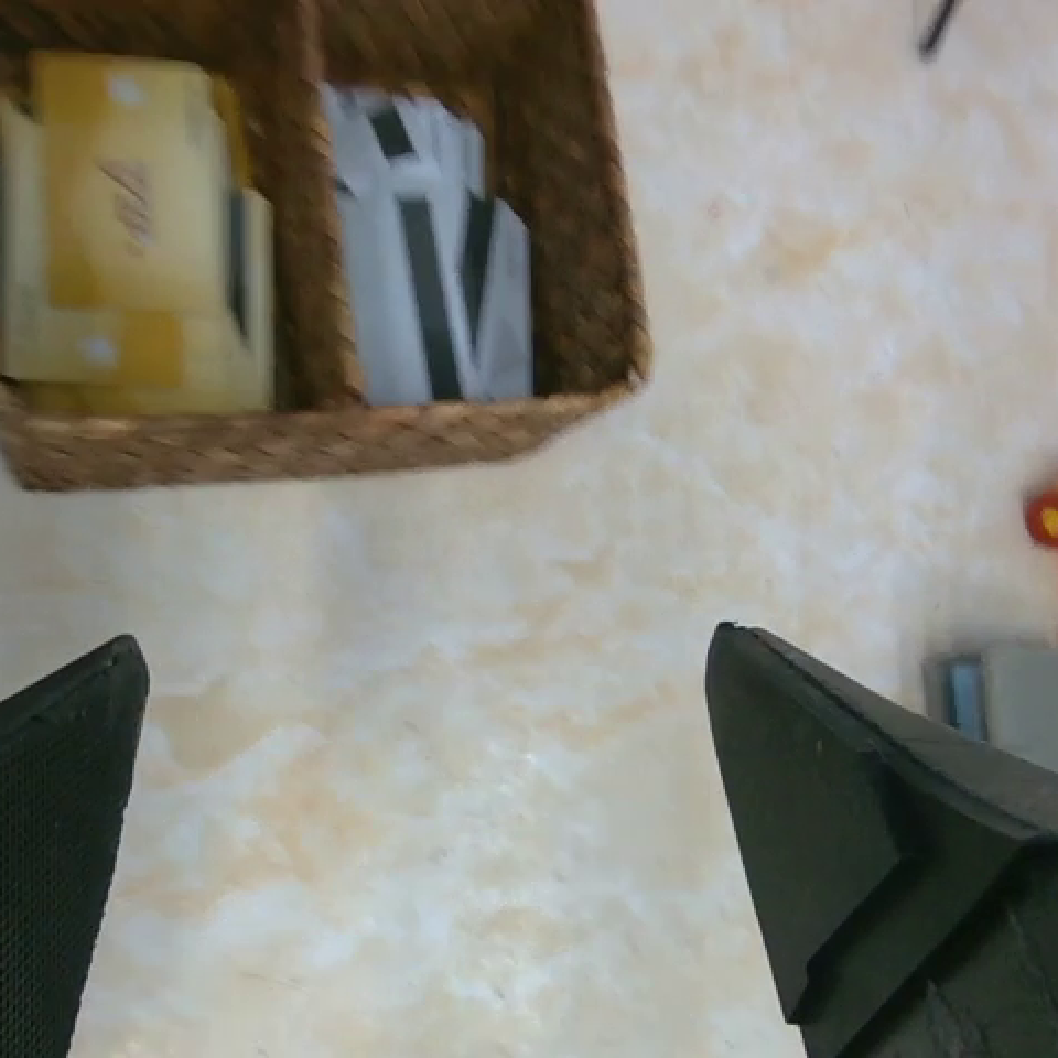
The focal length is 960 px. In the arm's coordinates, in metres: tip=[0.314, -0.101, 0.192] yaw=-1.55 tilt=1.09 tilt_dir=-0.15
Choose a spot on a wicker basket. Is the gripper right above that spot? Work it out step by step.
Wicker basket: at (499, 56)
Where the gripper would land: (273, 685)
Offset right in the image ≈ 0.069 m
Offset up in the image ≈ 0.227 m
Image right, in the arm's axes = (cos(yaw), sin(yaw)) = (cos(-1.55), sin(-1.55)) = (0.021, -1.000)
Image up, in the arm's axes = (-sin(yaw), cos(yaw)) = (1.000, 0.021)
Move = offset right × image right + offset up × image up = 0.069 × (0.021, -1.000) + 0.227 × (1.000, 0.021) = (0.228, -0.064) m
New position = tip + move = (0.314, -0.101) + (0.228, -0.064) = (0.542, -0.165) m
Distance to move = √(0.228² + (-0.064)²) = 0.237 m
Lined up (within 0.02 m)? 0.237 ≥ 0.02, so no
